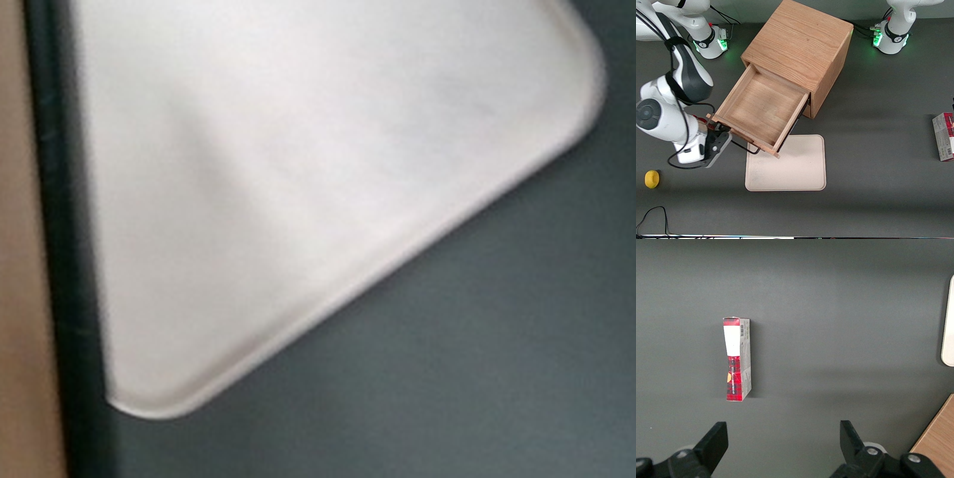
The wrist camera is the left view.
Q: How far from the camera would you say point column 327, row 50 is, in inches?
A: 16.8
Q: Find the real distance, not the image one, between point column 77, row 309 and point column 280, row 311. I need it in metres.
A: 0.262
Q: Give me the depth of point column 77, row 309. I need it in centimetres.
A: 17.4
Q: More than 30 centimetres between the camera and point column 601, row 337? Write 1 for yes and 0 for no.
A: 1
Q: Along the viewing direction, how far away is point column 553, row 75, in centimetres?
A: 41.7
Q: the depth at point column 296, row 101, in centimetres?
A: 43.0
